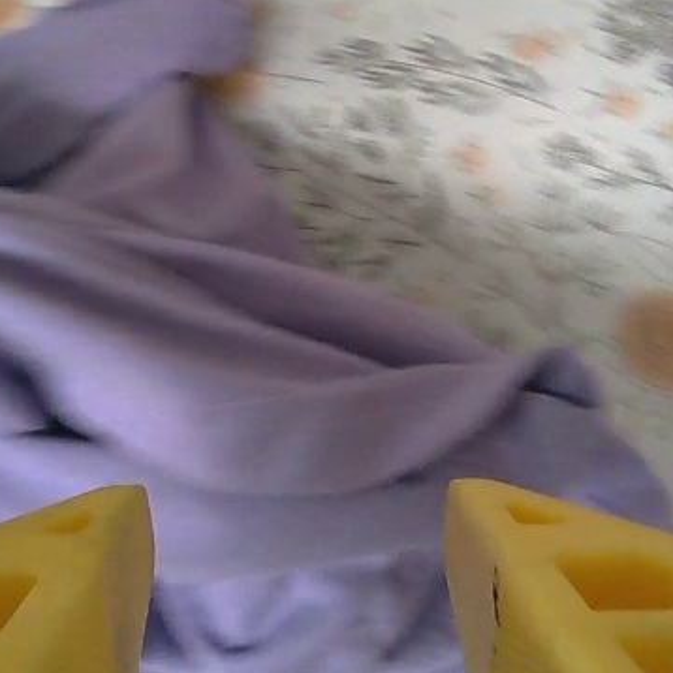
1. Laying a cloth over one half of the frame, left or right, which half leaves the part of the flowered table cover seen at column 561, row 96 uncovered?
left
2. From which side should air be blown at the flowered table cover seen at column 561, row 96 to move it away from the photo's middle, left or right?
left
